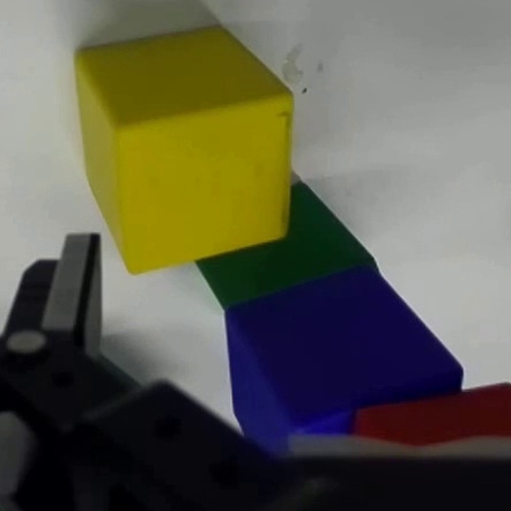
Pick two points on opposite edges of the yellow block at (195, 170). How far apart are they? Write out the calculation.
Real size: about 6.7 cm
Edges: (172, 35), (210, 256)
Size in pixels = sqrt((210 - 172)^2 + (256 - 35)^2) = 224 px
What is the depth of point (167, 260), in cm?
22.5
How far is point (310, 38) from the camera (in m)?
0.262
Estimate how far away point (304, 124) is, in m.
0.279
